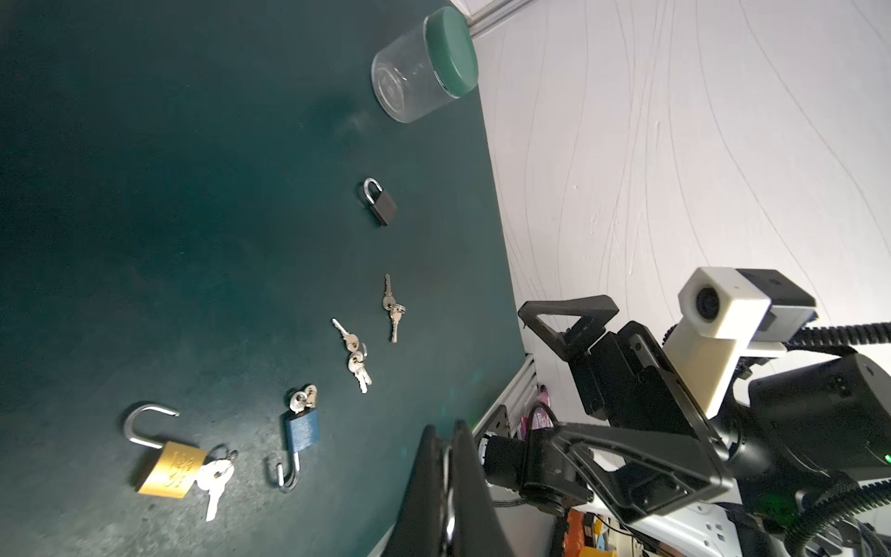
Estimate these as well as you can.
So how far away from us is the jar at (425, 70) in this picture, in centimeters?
34.6 centimeters.

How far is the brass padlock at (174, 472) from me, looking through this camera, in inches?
Around 7.2 inches.

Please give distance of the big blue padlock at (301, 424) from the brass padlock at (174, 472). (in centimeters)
About 8.2 centimeters apart.

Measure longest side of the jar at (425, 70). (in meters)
0.127 meters or so.

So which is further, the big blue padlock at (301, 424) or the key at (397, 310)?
That's the key.

